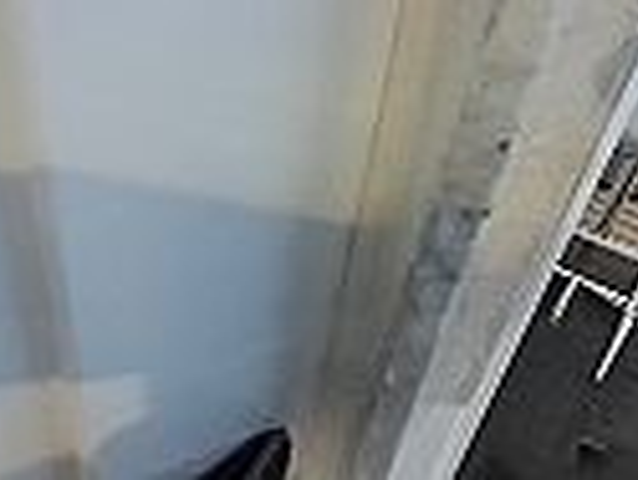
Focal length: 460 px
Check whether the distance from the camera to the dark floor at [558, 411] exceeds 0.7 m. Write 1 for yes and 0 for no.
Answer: 1
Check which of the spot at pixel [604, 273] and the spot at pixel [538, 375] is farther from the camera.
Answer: The spot at pixel [604, 273]
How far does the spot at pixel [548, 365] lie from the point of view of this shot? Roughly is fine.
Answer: About 1.6 m
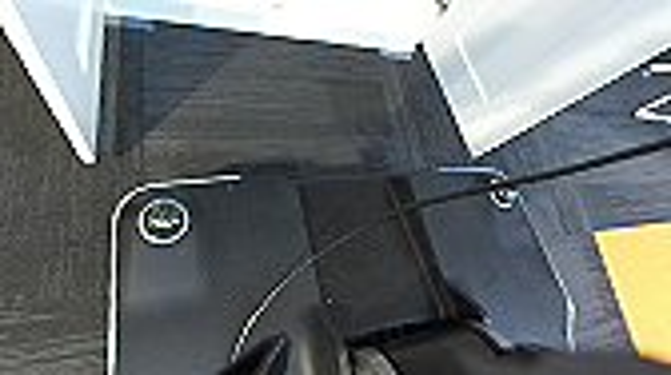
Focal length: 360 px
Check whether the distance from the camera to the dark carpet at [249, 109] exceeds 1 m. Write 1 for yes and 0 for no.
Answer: 0
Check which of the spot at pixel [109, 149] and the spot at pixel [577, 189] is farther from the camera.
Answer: The spot at pixel [577, 189]
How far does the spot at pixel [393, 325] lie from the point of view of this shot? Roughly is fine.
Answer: About 0.5 m
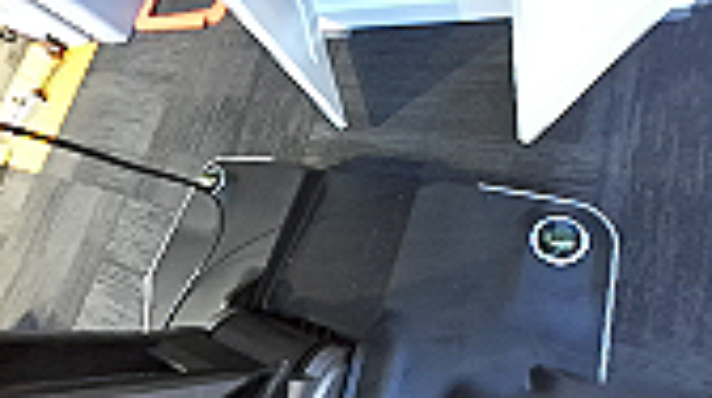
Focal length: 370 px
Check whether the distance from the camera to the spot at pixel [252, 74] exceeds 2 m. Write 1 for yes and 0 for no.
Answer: 0
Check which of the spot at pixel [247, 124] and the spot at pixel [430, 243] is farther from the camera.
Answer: The spot at pixel [247, 124]
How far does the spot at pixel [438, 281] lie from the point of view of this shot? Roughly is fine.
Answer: About 0.5 m
